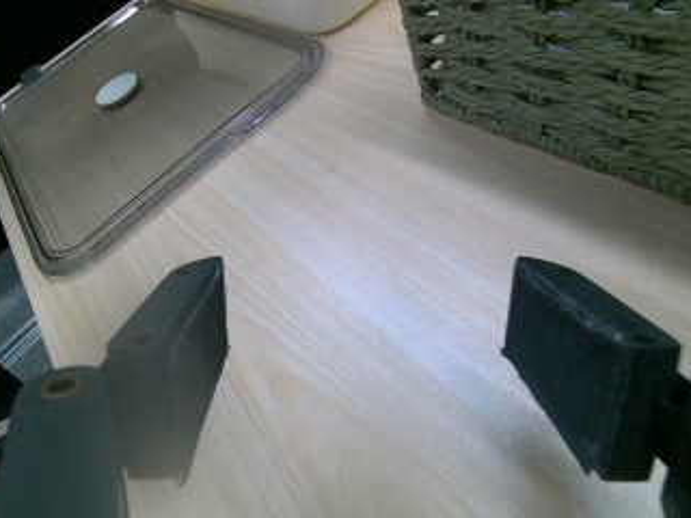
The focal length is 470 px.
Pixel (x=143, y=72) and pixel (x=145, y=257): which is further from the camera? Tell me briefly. Pixel (x=143, y=72), it's more distant.
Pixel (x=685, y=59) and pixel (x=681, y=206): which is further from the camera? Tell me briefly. Pixel (x=681, y=206), it's more distant.
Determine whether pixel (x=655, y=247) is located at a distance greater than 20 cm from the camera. No
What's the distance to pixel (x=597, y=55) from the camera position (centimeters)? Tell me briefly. Roughly 13.6 cm from the viewpoint.
